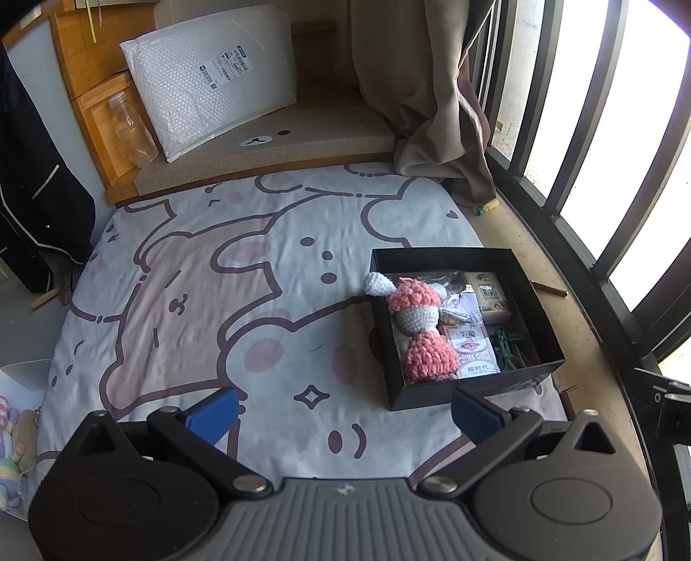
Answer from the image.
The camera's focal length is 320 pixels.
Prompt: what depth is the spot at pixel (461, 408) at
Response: around 12.2 cm

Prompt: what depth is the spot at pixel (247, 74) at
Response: around 57.4 cm

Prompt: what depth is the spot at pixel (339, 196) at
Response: around 55.1 cm

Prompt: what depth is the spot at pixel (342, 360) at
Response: around 36.5 cm

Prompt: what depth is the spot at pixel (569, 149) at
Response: around 36.1 cm

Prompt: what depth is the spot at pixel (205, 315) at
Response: around 40.0 cm

